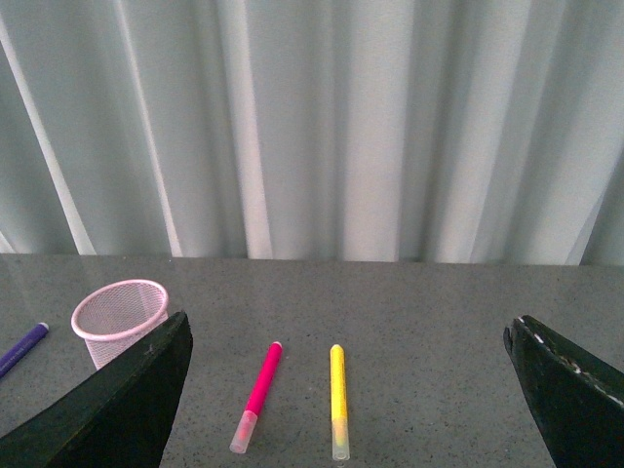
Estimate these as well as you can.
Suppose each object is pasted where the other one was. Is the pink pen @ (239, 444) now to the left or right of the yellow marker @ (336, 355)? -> Right
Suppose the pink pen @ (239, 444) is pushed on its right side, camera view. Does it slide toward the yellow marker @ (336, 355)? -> No
